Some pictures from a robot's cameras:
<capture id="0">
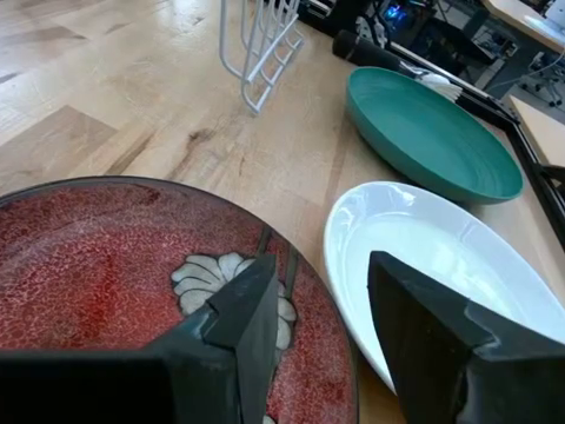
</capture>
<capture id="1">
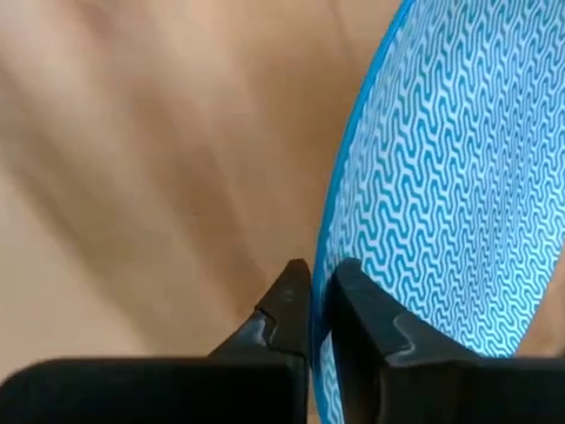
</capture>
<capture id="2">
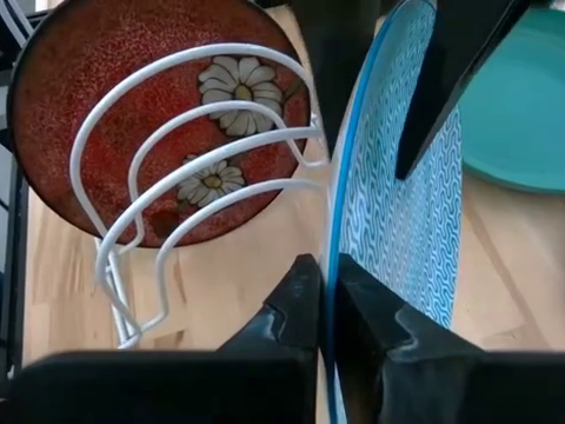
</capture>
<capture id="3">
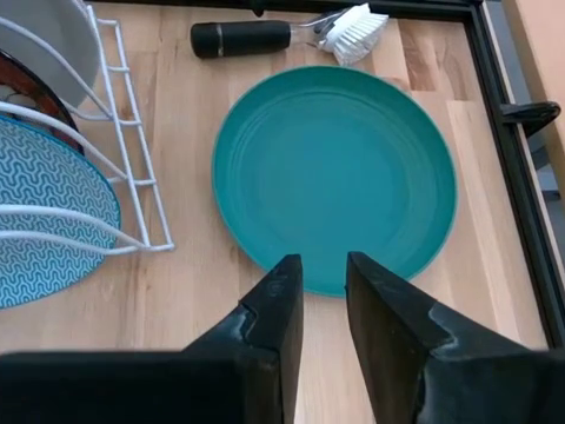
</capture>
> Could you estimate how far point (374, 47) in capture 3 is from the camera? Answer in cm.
about 49.1 cm
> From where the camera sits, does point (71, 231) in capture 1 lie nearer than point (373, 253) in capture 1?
no
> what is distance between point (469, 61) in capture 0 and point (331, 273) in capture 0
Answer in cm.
about 253.7 cm
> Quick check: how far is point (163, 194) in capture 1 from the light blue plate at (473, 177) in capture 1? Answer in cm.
about 11.0 cm
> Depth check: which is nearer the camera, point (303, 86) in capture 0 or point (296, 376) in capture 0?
point (296, 376) in capture 0
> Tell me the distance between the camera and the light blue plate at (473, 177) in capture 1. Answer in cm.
about 13.1 cm
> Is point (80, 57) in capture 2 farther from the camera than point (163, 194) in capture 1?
yes
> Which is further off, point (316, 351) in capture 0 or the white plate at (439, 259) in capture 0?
the white plate at (439, 259) in capture 0
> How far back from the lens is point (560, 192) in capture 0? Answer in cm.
about 58.2 cm
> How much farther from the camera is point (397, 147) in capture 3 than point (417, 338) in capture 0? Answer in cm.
35.6 cm
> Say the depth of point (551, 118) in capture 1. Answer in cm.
about 15.0 cm
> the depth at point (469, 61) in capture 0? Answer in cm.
about 231.5 cm
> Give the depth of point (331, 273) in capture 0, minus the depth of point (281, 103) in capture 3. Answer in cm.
-18.6 cm
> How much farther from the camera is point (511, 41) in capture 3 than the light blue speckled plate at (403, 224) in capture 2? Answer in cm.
38.4 cm
